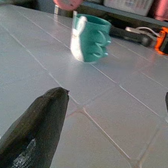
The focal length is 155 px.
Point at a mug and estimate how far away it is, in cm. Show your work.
Location: (88, 37)
Opposite edges: (70, 35), (110, 39)
Size in pixels = √((110 - 70)² + (39 - 35)²) = 40 px
Real size ≈ 9.2 cm
Distance = focal length × real size / size in pixels = 155 × 9.2 / 40 = 35.6 cm
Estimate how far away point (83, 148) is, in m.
0.183
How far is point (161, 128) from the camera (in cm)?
24.5
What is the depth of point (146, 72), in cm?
40.7
